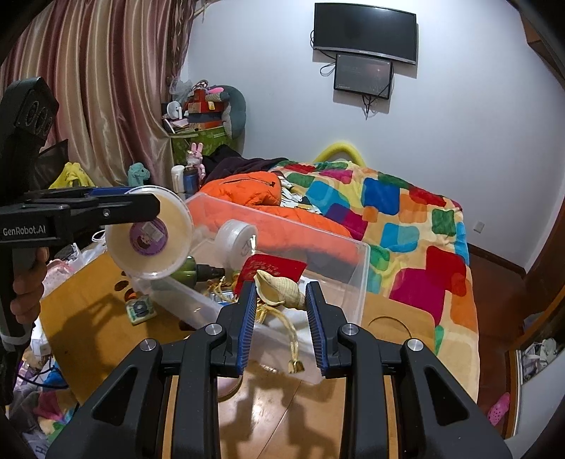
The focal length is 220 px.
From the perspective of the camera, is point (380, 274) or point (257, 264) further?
point (380, 274)

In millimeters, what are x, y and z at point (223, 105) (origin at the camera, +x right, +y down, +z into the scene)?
(-469, -1116, 1602)

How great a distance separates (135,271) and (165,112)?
206.2 centimetres

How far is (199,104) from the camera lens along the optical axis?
1.441 metres

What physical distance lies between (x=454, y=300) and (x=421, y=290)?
104mm

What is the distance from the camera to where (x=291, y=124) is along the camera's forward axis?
162.0 cm

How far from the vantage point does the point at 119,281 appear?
248 millimetres

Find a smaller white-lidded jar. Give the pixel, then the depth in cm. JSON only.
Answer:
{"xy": [234, 242], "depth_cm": 25.5}

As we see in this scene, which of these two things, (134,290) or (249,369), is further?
(134,290)

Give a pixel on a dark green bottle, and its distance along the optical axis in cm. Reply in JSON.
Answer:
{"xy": [198, 272], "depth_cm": 25.2}

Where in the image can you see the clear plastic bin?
[353,272]

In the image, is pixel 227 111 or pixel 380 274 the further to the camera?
pixel 227 111

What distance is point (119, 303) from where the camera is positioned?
0.716ft

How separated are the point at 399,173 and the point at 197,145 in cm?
142.6

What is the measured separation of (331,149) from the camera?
1.579 m

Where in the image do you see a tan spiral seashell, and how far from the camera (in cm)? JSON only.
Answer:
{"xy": [278, 291], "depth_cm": 12.2}

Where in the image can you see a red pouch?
[272,270]

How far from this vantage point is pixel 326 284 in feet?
0.966

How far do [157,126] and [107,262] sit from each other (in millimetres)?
1775

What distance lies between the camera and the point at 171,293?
18.5cm

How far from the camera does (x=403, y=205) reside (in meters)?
0.665

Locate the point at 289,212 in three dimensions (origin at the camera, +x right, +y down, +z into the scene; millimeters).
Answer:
(24, -45, 449)

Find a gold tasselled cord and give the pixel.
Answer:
(293, 343)
